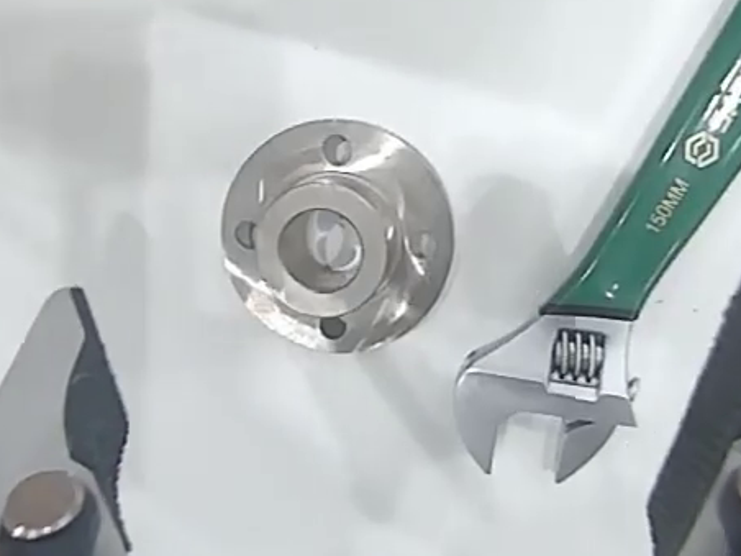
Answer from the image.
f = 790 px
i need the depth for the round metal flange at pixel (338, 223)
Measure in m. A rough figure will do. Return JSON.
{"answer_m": 0.19}
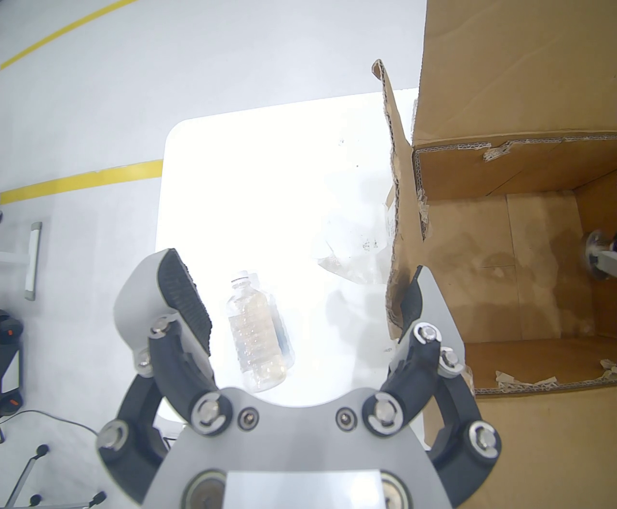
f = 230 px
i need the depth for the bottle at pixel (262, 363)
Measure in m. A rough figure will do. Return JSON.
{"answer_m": 0.36}
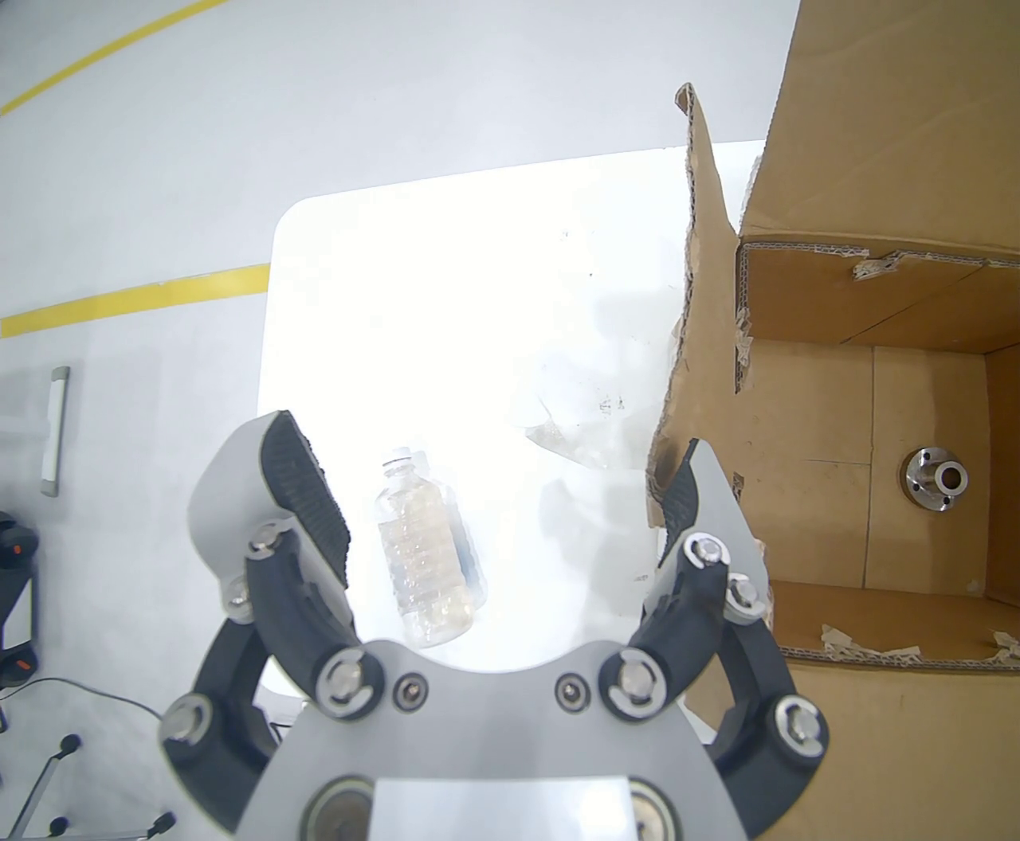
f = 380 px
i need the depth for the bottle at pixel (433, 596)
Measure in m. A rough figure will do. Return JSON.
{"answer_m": 0.35}
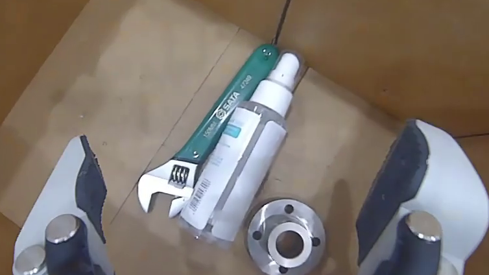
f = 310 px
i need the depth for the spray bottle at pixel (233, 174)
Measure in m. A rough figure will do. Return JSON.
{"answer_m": 0.20}
